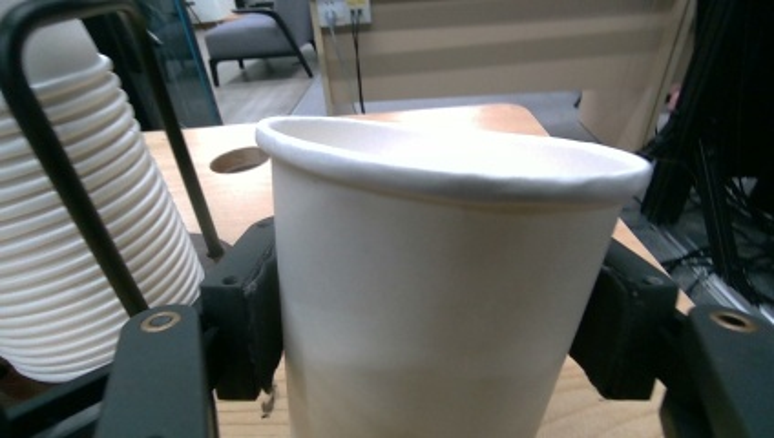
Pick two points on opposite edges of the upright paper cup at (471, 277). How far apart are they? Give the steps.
Actual size ≈ 5.3 cm
Edge pixels: (280, 277), (596, 277)
Size in the image = 596 − 280 = 316 px
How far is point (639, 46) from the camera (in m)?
1.317
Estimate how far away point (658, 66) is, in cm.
135.2
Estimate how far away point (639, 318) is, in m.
0.067
